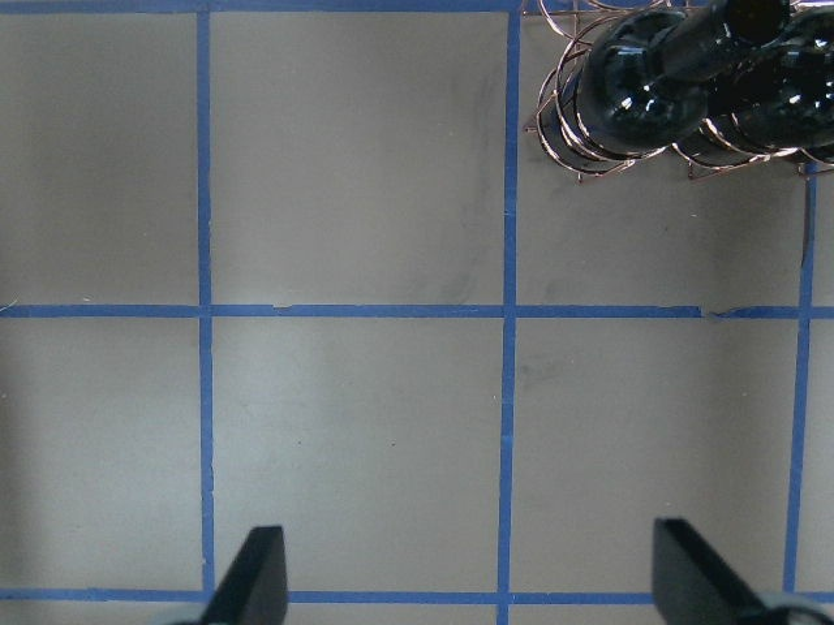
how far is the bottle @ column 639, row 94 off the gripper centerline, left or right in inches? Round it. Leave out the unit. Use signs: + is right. +4
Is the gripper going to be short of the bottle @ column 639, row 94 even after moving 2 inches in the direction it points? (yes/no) Yes.
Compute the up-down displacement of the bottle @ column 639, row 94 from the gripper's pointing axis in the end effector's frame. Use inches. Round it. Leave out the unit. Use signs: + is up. +6
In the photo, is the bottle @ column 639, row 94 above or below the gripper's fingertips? Above.
